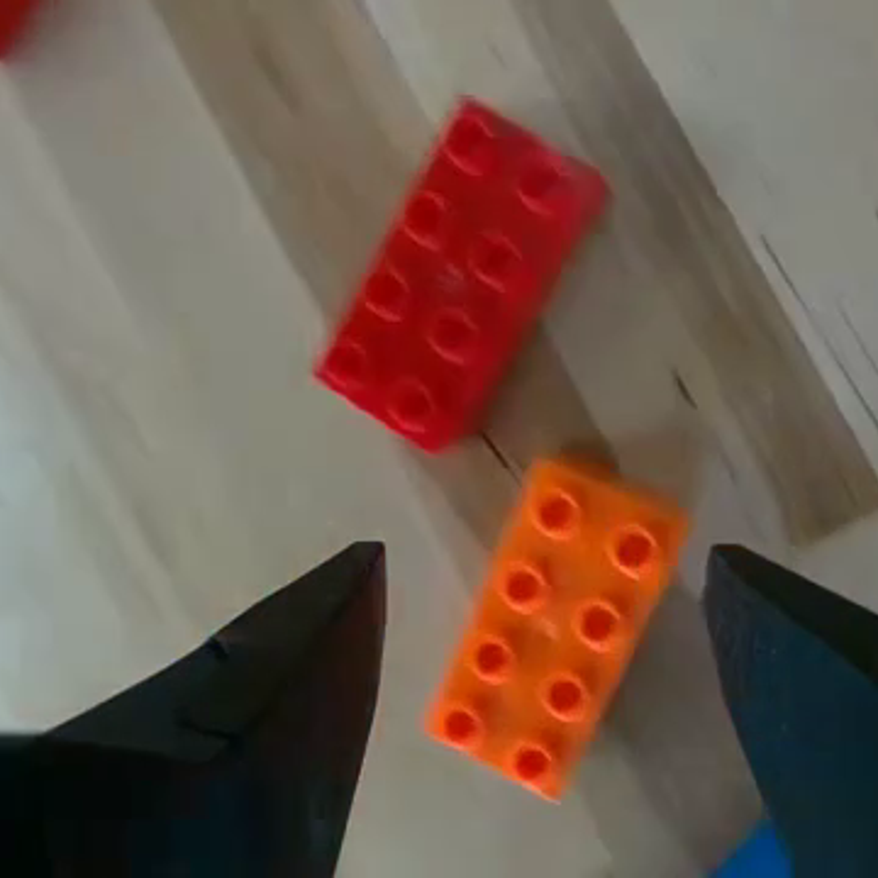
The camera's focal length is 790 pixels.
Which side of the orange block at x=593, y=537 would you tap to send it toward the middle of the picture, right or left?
right
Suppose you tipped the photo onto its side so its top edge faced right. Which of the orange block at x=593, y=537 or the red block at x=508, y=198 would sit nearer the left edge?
the orange block
